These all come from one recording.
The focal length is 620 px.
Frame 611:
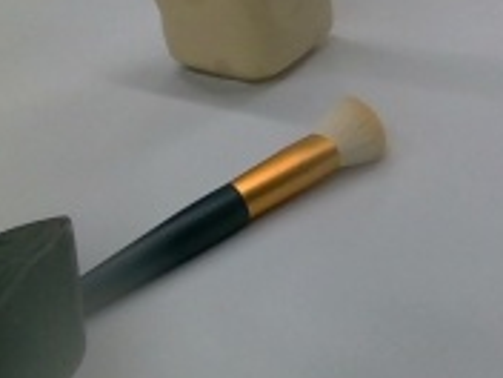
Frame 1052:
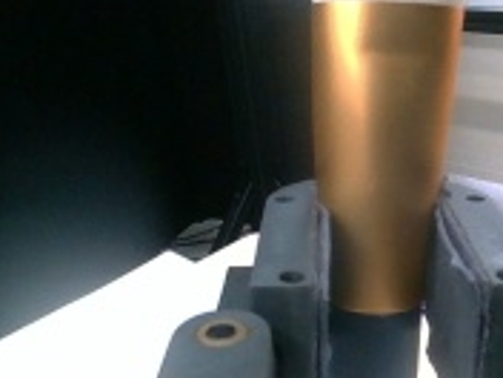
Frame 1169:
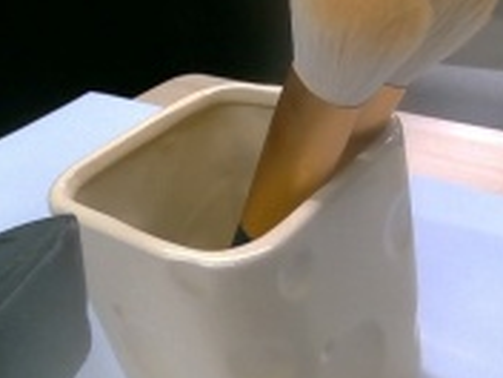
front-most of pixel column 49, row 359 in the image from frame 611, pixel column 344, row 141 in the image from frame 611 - pixel column 49, row 359 in the image from frame 611
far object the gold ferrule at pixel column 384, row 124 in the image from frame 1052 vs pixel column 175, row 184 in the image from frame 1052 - pixel column 175, row 184 in the image from frame 1052
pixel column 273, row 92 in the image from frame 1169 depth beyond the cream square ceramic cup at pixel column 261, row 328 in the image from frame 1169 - 6.1 cm
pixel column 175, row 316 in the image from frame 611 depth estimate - 21.5 cm
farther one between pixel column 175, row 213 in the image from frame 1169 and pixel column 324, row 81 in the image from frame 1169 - pixel column 175, row 213 in the image from frame 1169
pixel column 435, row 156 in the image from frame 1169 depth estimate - 39.0 cm
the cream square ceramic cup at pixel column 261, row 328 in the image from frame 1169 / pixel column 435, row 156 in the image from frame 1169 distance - 27.7 cm
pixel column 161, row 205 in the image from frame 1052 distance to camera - 155.2 cm
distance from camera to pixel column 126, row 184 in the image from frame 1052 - 147.4 cm
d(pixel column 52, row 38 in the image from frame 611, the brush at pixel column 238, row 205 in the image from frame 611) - 27.2 cm
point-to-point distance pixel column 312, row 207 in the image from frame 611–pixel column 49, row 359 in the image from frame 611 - 17.6 cm
